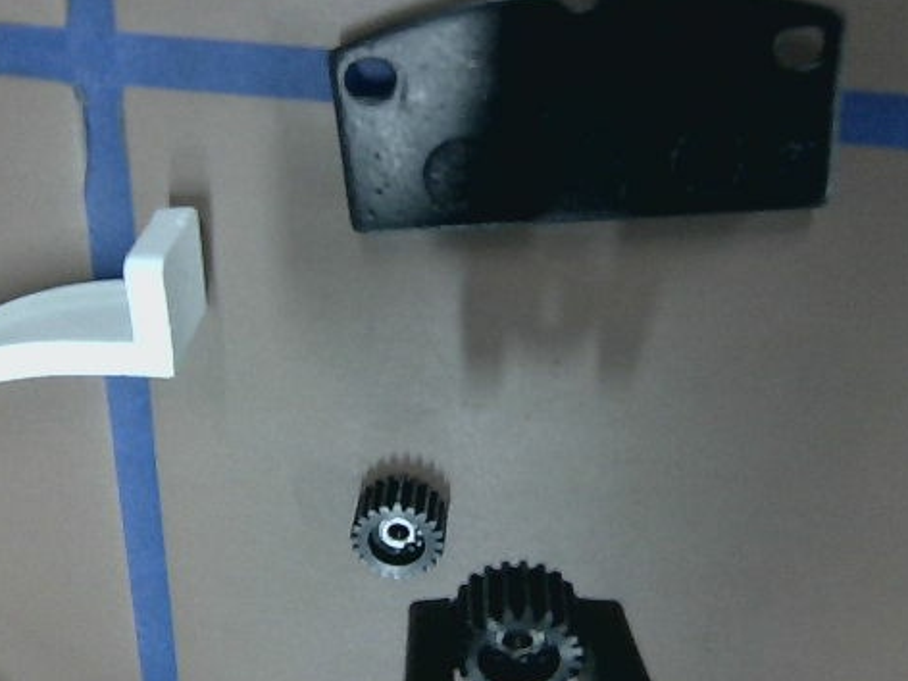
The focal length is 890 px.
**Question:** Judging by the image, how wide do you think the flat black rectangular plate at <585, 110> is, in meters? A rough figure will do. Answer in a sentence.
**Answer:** Width-wise, the flat black rectangular plate at <585, 110> comes in at 0.04 meters.

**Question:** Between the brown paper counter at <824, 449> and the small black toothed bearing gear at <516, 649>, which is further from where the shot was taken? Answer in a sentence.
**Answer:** Between the brown paper counter at <824, 449> and the small black toothed bearing gear at <516, 649>, the one that lies farther from the camera is the brown paper counter.

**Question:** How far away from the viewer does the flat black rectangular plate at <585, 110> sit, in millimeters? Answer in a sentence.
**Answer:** The flat black rectangular plate at <585, 110> sits 156 millimeters from the camera.

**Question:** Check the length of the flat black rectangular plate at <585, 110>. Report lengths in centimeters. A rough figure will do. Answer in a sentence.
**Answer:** The estimated length of the flat black rectangular plate at <585, 110> is 9 centimeters.

